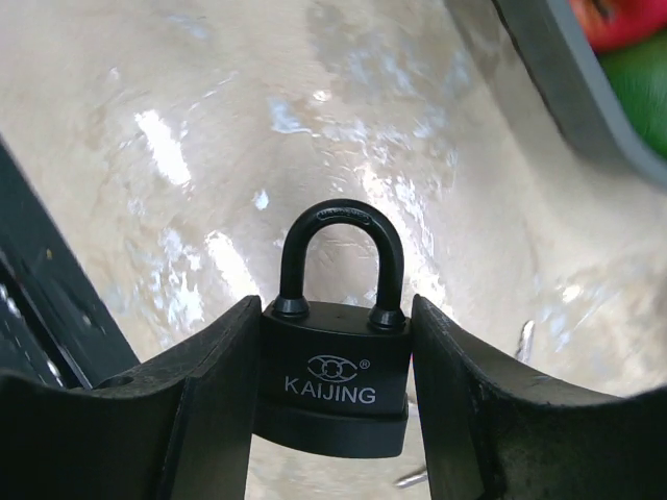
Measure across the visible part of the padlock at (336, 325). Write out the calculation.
Actual size ≈ 8.7 cm
Endpoints: (328, 455), (344, 199)
Apparent size = sqrt((344 - 328)^2 + (455 - 199)^2) = 256 px
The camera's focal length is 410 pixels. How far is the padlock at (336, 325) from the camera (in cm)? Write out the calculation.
Depth = focal length * actual size / apparent size = 410 * 8.7 / 256 = 13.9 cm
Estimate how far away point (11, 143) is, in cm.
22.0
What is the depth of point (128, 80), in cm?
22.0
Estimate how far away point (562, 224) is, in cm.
24.0
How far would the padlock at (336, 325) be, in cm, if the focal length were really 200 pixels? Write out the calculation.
Depth = focal length * actual size / apparent size = 200 * 8.7 / 256 = 6.8 cm
